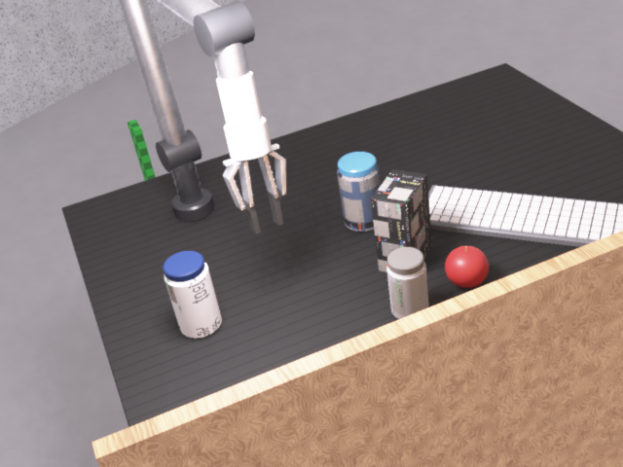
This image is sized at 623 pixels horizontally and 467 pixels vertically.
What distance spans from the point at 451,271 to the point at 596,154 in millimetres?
511

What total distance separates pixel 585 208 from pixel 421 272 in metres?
0.399

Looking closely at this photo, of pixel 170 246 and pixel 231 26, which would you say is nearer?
pixel 231 26

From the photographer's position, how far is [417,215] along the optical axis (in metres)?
1.389

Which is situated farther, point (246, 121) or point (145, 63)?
point (145, 63)

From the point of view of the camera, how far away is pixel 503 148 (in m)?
1.727

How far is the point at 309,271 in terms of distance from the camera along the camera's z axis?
1.479m

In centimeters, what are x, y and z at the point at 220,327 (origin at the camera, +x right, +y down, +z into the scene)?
(-15.5, 16.0, 139.0)

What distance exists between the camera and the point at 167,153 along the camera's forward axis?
157.0 centimetres

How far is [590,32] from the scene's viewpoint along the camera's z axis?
4150 millimetres

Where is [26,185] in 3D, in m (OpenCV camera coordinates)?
(-1.280, -0.217, 3.677)

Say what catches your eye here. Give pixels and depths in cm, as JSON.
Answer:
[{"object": "keyboard", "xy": [523, 216], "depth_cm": 149.6}]

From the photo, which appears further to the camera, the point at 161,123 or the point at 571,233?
the point at 161,123

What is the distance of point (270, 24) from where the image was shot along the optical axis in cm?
484.2

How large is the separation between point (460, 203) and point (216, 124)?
2.506 metres

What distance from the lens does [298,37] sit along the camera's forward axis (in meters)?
4.627

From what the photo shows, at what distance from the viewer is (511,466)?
0.934 metres

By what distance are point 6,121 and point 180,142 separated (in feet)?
9.607
